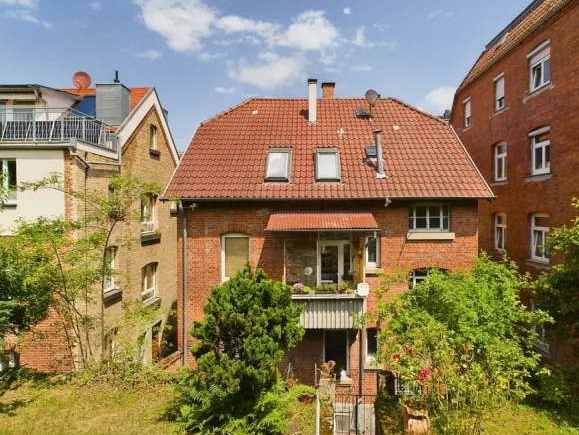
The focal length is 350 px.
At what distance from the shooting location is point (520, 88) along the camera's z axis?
1417cm

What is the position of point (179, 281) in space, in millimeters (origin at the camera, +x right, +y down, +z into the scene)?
(-3555, 2093, 11706)

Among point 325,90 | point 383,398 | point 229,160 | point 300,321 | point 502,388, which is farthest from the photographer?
point 325,90

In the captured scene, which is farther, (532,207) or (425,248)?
(532,207)

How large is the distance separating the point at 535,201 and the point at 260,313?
12206mm

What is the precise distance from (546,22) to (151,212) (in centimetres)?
1787

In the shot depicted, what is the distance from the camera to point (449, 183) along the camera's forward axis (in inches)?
439

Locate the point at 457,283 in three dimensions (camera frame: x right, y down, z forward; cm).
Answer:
(360, 140, 721)

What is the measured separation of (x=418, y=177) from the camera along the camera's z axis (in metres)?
11.5

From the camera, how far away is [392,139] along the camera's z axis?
13.1m

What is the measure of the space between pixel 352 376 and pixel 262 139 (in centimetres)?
891

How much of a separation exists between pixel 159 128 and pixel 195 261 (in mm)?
9362

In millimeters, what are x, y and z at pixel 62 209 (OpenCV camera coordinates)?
(-6831, -247, 11085)

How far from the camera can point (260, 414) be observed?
6717 millimetres

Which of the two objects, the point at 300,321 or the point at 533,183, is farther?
the point at 533,183

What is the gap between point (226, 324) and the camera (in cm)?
677

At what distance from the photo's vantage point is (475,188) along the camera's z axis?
10900 mm

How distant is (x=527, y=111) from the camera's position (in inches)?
537

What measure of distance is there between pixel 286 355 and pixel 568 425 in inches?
293

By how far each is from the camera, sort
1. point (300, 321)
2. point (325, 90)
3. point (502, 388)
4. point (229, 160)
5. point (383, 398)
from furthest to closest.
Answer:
1. point (325, 90)
2. point (229, 160)
3. point (300, 321)
4. point (383, 398)
5. point (502, 388)

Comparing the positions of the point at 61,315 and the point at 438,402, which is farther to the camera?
the point at 61,315

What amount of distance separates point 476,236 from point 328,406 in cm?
691

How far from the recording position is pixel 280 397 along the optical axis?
23.4ft
